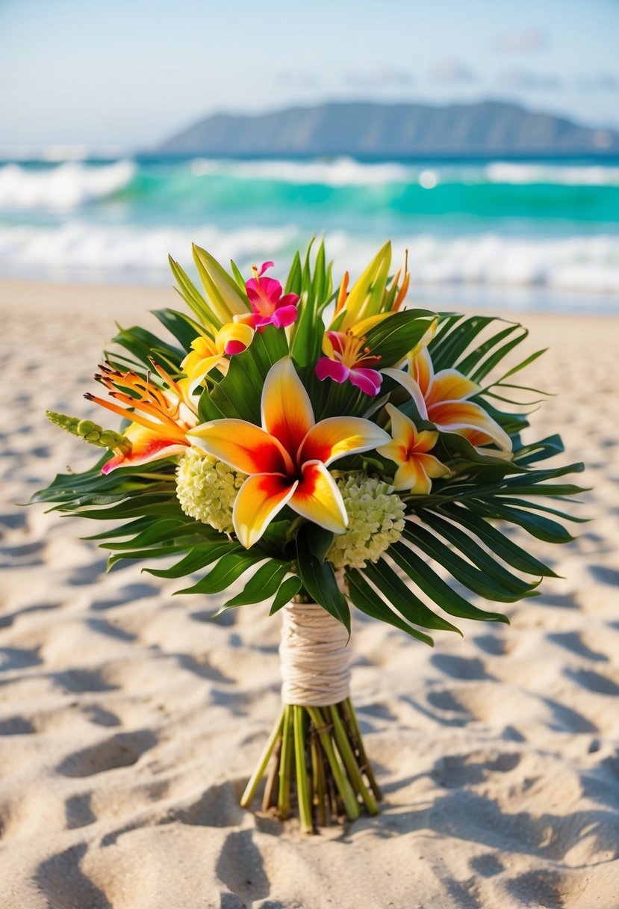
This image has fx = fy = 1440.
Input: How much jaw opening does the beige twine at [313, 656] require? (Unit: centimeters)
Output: 5.5 centimeters.
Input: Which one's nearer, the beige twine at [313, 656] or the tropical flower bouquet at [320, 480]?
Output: The tropical flower bouquet.
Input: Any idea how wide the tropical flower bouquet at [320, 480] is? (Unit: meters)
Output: 0.419 meters.
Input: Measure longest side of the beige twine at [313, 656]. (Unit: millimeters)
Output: 83 millimeters.
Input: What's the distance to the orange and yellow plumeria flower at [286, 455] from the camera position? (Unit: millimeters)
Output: 974 millimeters.
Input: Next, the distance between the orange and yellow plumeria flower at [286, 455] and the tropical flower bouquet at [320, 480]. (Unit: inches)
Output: 1.4 inches.
